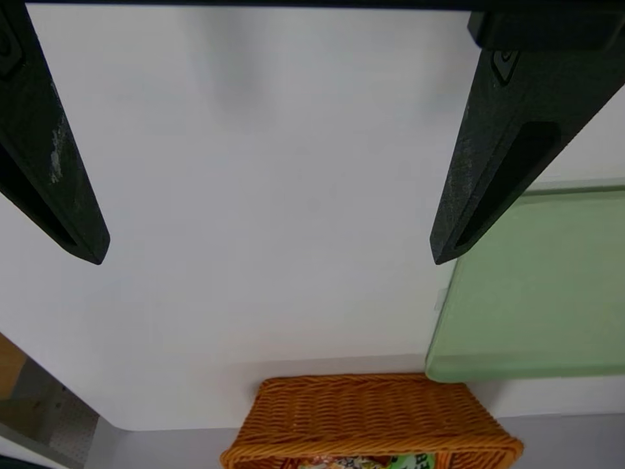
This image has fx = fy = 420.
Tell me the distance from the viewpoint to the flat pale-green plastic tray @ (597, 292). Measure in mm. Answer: 346 mm
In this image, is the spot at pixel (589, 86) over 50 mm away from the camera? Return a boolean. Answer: true
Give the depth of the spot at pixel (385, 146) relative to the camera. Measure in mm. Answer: 236 mm
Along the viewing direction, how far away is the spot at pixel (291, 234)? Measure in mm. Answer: 287 mm
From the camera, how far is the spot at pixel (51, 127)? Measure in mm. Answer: 88 mm
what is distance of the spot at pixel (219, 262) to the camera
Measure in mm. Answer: 308 mm
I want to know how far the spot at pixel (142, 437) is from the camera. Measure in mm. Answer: 584 mm
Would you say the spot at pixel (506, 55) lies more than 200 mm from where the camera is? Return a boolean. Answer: false
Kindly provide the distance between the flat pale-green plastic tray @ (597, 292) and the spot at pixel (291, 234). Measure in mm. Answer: 259 mm
